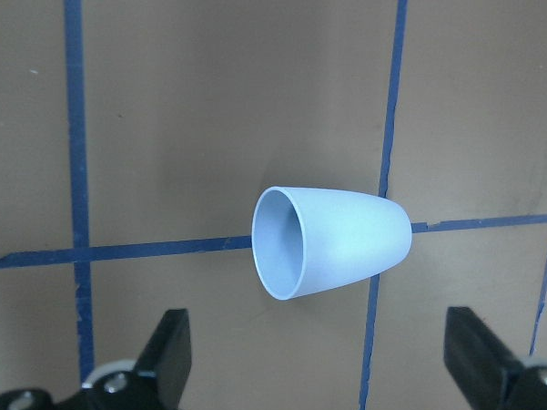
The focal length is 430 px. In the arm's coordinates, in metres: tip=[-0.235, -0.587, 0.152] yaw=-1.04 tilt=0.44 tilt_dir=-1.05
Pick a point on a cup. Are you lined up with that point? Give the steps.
Cup: at (319, 239)
Going straight down, the gripper lands at: (205, 226)
Gap right in the image ≈ 0.054 m
Gap up in the image ≈ 0.002 m
Image right, in the arm's axes = (cos(yaw), sin(yaw)) = (cos(-1.04), sin(-1.04)) = (0.506, -0.862)
Image up, in the arm's axes = (-sin(yaw), cos(yaw)) = (0.862, 0.506)
Move = gap right × image right + gap up × image up = 0.054 × (0.506, -0.862) + 0.002 × (0.862, 0.506) = (0.029, -0.046) m
New position = tip + move = (-0.235, -0.587) + (0.029, -0.046) = (-0.206, -0.633) m
Distance to move = √(0.029² + (-0.046)²) = 0.054 m
Lined up (within 0.02 m)? 0.054 ≥ 0.02, so no
